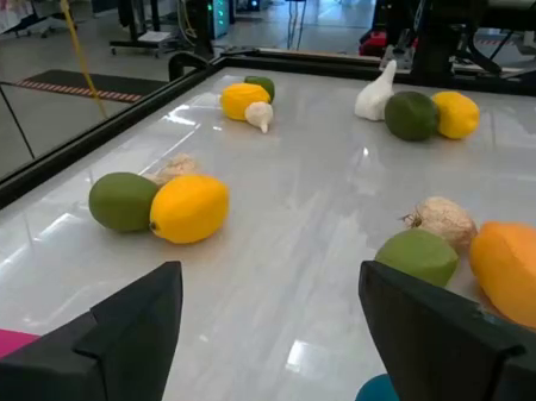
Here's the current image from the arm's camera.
### Taking the top-left corner as the origin, which would have the minimum y pixel coordinate, the dark green oval toy fruit seen at (411, 113) or the yellow fruit seen at (530, 273)?
the dark green oval toy fruit

### Using a camera frame where z increases straight out from the lens, is the z value of the yellow fruit seen at (530, 273) larger than that of the dark green oval toy fruit seen at (411, 113)?
no

